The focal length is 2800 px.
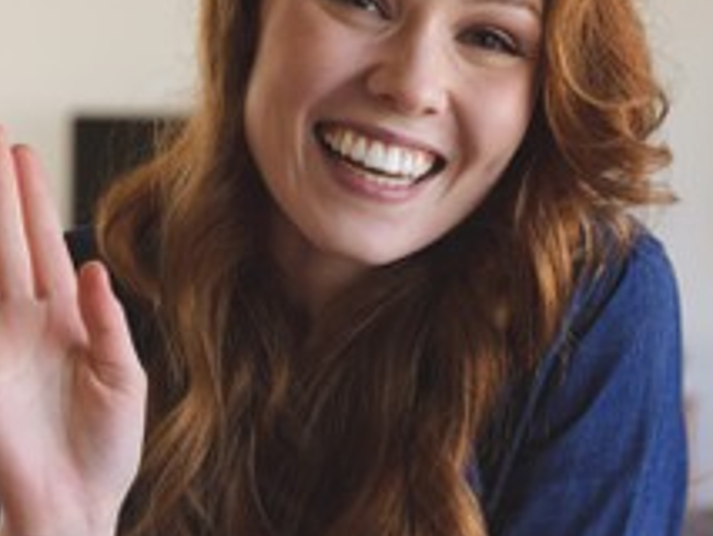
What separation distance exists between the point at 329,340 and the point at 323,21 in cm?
16

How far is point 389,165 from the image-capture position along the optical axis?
1388 millimetres

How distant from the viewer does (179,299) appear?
1.45 m

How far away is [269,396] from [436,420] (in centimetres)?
9

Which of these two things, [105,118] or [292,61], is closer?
[292,61]

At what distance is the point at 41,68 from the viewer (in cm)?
826

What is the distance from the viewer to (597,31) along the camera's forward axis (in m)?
1.43

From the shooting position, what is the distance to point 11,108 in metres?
8.23

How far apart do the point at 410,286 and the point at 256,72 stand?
0.45ft

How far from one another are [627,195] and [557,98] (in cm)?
8

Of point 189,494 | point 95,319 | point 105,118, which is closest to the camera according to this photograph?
point 95,319

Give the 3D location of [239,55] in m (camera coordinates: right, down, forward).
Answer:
(-0.06, -0.11, 1.52)

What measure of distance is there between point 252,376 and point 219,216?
0.10m

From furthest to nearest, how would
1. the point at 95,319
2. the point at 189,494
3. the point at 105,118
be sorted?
the point at 105,118
the point at 189,494
the point at 95,319

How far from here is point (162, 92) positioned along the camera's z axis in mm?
8345

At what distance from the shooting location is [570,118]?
1.41 metres

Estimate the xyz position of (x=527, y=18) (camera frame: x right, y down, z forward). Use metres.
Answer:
(0.09, -0.13, 1.41)

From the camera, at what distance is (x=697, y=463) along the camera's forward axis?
318 inches

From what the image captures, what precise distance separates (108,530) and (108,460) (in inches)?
1.7

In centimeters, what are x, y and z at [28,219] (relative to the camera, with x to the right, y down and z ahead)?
(-14, -2, 116)

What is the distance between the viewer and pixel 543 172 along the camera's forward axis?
1454 mm

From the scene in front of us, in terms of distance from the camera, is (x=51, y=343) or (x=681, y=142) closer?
(x=51, y=343)

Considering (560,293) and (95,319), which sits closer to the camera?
(95,319)
